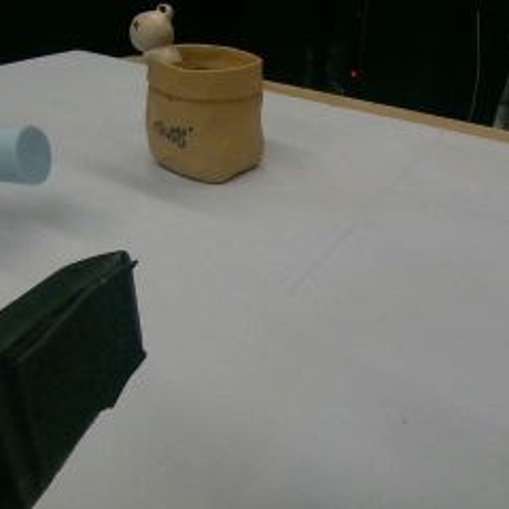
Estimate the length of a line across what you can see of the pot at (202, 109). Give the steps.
Real span ≈ 7.7 cm
Edge pixels: (147, 101), (260, 82)
Span in pixels = √((260 - 147)² + (101 - 82)²) = 115 px
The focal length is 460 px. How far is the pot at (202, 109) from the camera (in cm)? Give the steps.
Distance from the camera = focal length · real span / span in pixels = 460 · 7.7 / 115 = 30.8 cm
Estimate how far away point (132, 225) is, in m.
0.27
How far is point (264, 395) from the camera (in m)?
0.18
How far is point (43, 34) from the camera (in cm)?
97.1
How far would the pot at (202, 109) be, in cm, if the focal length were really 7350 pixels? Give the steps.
Distance from the camera = focal length · real span / span in pixels = 7350 · 7.7 / 115 = 492.1 cm
